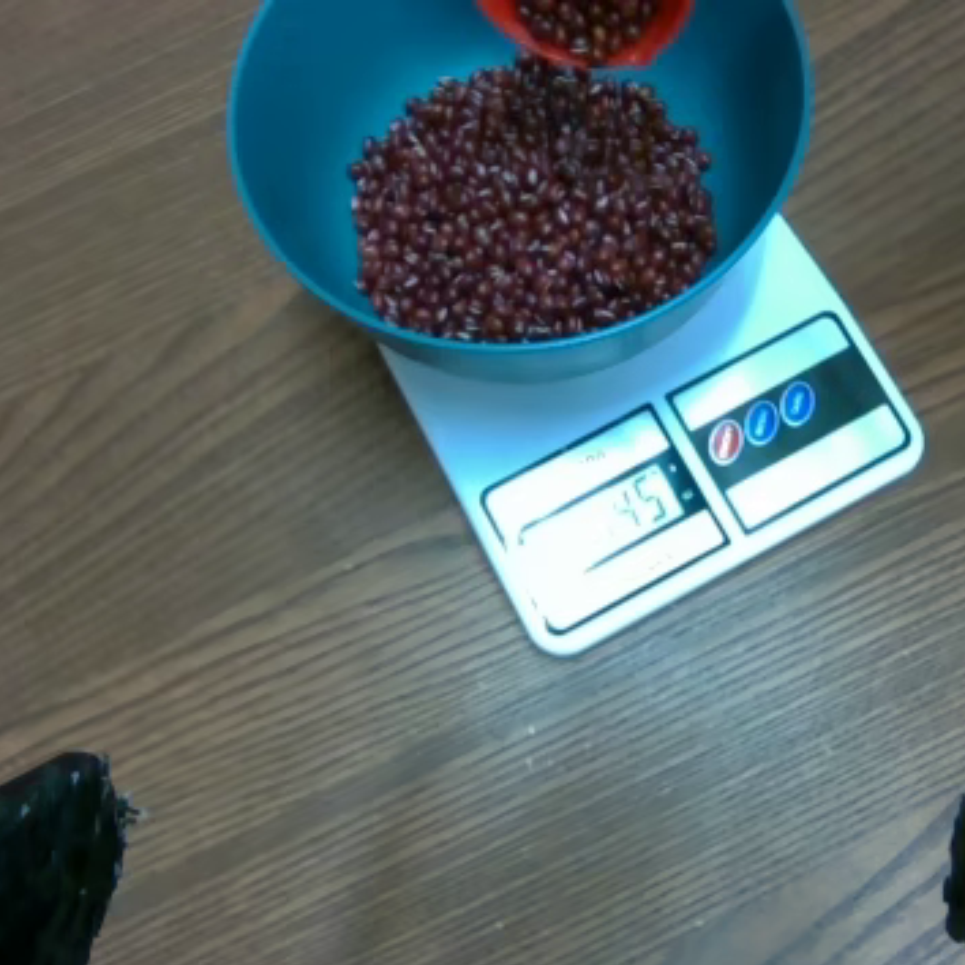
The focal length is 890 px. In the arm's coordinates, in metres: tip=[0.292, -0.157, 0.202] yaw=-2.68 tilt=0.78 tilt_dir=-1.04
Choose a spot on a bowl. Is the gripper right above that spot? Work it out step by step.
Bowl: at (290, 137)
Spot straight below the gripper: (587, 791)
Offset right in the picture ≈ -0.091 m
Offset up in the picture ≈ 0.197 m
Picture right, in the arm's axes = (cos(yaw), sin(yaw)) = (cos(-2.68), sin(-2.68)) = (-0.895, -0.445)
Picture up, in the arm's axes = (-sin(yaw), cos(yaw)) = (0.445, -0.895)
Move = offset right × picture right + offset up × picture up = -0.091 × (-0.895, -0.445) + 0.197 × (0.445, -0.895) = (0.169, -0.136) m
Target = tip + move = (0.292, -0.157) + (0.169, -0.136) = (0.461, -0.293) m
Distance to move = √(0.169² + (-0.136)²) = 0.217 m
Lined up (within 0.02 m)? 0.217 ≥ 0.02, so no
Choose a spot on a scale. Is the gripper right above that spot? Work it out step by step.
Scale: at (783, 448)
Spot straight below the gripper: (587, 791)
Offset right in the picture ≈ 0.069 m
Offset up in the picture ≈ 0.113 m
Picture right, in the arm's axes = (cos(yaw), sin(yaw)) = (cos(-2.68), sin(-2.68)) = (-0.895, -0.445)
Picture up, in the arm's axes = (-sin(yaw), cos(yaw)) = (0.445, -0.895)
Move = offset right × picture right + offset up × picture up = 0.069 × (-0.895, -0.445) + 0.113 × (0.445, -0.895) = (-0.011, -0.132) m
Target = tip + move = (0.292, -0.157) + (-0.011, -0.132) = (0.281, -0.289) m
Distance to move = √((-0.011)² + (-0.132)²) = 0.132 m
Lined up (within 0.02 m)? 0.132 ≥ 0.02, so no
